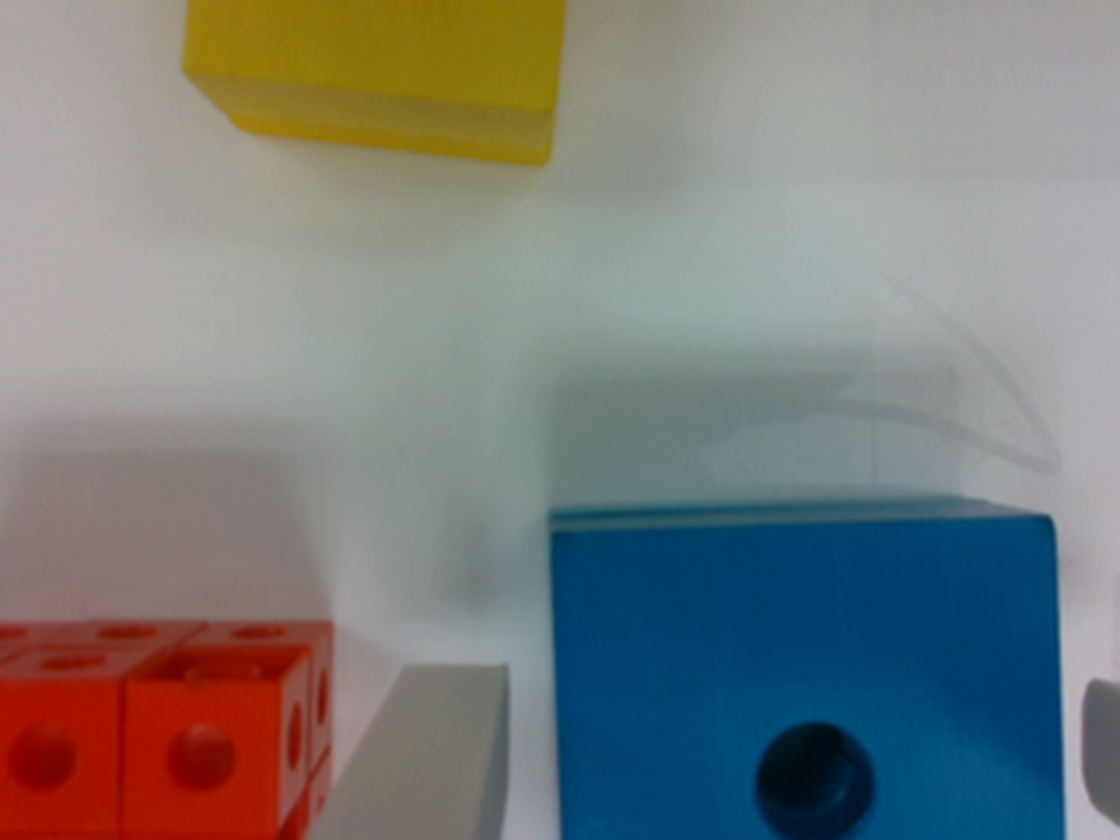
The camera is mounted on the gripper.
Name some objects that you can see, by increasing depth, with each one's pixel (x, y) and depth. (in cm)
1. red cube block: [61, 712]; 12.8 cm
2. red cube block: [215, 736]; 13.1 cm
3. blue block with hole: [890, 670]; 13.8 cm
4. yellow block: [477, 78]; 13.8 cm
5. red cube block: [15, 638]; 15.1 cm
6. red cube block: [316, 638]; 15.4 cm
7. red cube block: [138, 635]; 15.4 cm

